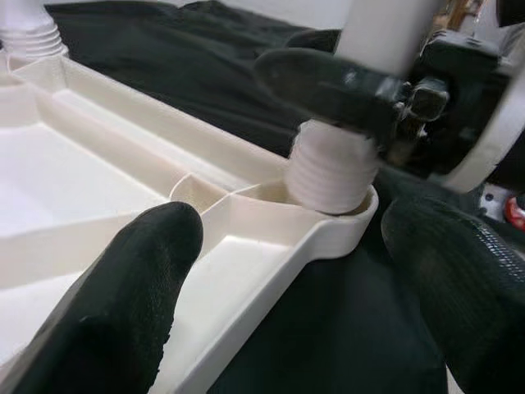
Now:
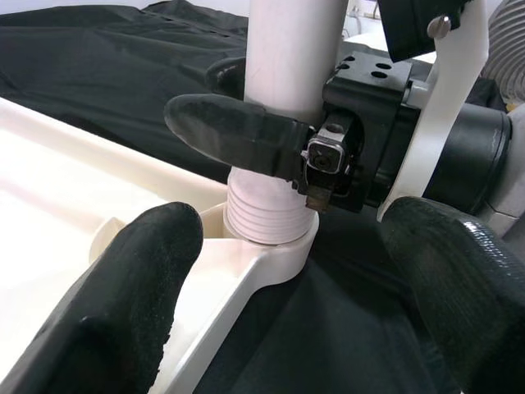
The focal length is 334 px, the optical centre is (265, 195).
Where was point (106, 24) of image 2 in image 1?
[148, 17]
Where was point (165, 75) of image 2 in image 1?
[201, 63]
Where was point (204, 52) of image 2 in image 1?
[236, 47]
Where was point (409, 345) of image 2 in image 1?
[408, 297]
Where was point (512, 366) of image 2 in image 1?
on the gripper
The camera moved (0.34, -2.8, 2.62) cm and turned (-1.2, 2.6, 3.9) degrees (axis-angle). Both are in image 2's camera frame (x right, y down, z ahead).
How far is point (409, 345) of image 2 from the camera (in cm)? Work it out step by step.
Same point in image 1: (408, 297)
Lens distortion: small
Corrected for the turn = (408, 297) rotated by (1.2, -2.6, -3.9) degrees = (396, 278)
Shift in y = 278 - 345 = -67 px
Pixels from centre = 278 - 195 = 83 px
Depth = (focal length * move down - pixels from centre * move ahead) / shift = (334 * (-2.8) - 83 * 2.62) / (-67) = (-935.2 - 217.46) / (-67) = -1152.66 / (-67) = 17.2 cm
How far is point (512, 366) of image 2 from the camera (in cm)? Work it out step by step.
Same point in image 1: it moves with the camera, so can't triangulate
Estimated depth: about 5.7 cm
